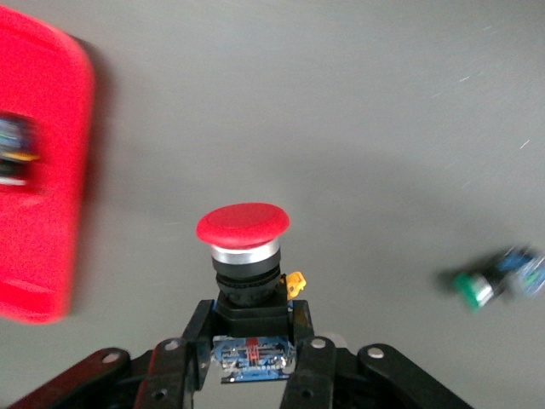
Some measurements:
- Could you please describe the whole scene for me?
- A black gripper is holding a push-button switch with a red mushroom-shaped cap above a plain grey surface. On the left is part of a red tray with a dark component in it, and on the right a blurry component with a green end and a blue body lies on the surface.
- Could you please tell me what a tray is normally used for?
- Holding or carrying items
- What's the range from the camera to the red-capped push-button switch near x=244, y=256?
- about 13.1 centimetres
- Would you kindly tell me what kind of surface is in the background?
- A plain, smooth grey surface
- Say which is more distant from the camera: the surface at x=440, y=364 or the surface at x=448, y=46.
- the surface at x=440, y=364
- How far is it from the surface at x=440, y=364 over to the surface at x=448, y=46?
- about 34.4 centimetres
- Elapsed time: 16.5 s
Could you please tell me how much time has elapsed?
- 16.5 s
